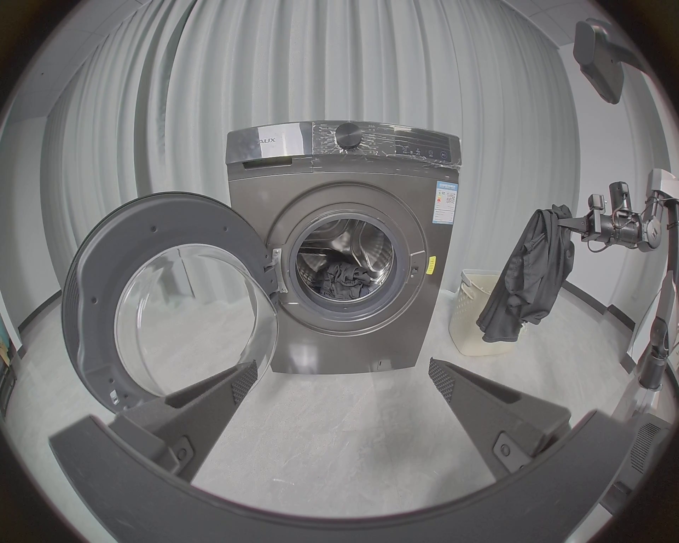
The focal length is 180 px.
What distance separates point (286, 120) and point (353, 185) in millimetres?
758

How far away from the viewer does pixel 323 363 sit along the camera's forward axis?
0.648 m

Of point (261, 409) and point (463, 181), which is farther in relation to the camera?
point (463, 181)

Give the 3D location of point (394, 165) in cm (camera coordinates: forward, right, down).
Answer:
(38.7, 13.0, -24.7)

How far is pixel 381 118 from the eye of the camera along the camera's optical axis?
0.770 meters

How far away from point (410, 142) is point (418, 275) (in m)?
0.359

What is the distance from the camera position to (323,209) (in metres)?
0.440

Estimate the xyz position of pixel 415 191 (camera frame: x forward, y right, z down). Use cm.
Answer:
(41.6, 18.9, -19.8)

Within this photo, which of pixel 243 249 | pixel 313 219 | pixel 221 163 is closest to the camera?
pixel 243 249

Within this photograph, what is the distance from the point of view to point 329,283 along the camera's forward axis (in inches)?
28.38

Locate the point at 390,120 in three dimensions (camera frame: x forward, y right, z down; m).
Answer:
(0.775, 0.270, -0.787)

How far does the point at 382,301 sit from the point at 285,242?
32.9 centimetres

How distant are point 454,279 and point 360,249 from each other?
2.906 ft

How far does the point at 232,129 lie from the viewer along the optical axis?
72.8cm

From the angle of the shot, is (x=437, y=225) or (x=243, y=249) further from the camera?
(x=437, y=225)

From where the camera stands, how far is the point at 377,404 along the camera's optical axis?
1.859ft

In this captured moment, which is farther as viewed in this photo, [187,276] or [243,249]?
[187,276]

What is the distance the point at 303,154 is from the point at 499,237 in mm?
1509

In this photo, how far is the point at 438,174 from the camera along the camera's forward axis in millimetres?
396

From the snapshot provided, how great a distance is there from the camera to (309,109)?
2.364 feet

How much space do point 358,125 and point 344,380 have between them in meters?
0.840

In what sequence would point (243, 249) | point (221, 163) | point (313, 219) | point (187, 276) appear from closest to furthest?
point (243, 249) → point (313, 219) → point (221, 163) → point (187, 276)

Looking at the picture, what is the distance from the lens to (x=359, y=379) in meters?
0.674
